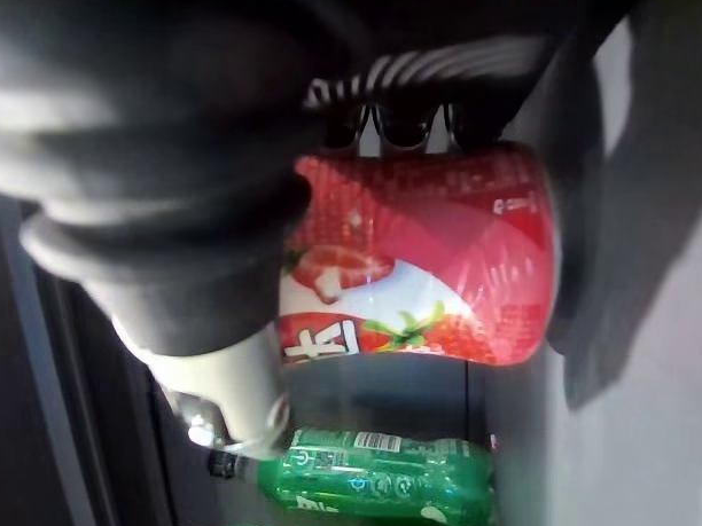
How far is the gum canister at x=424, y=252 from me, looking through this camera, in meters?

Depth: 0.086m.

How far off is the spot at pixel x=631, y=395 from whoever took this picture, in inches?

The depth is 2.4in.

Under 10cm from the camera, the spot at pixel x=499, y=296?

yes

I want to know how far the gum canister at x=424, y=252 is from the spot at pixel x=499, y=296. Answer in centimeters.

About 2.1cm apart.

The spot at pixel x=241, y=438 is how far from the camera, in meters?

Maybe 0.086m.

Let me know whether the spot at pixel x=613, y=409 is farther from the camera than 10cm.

no

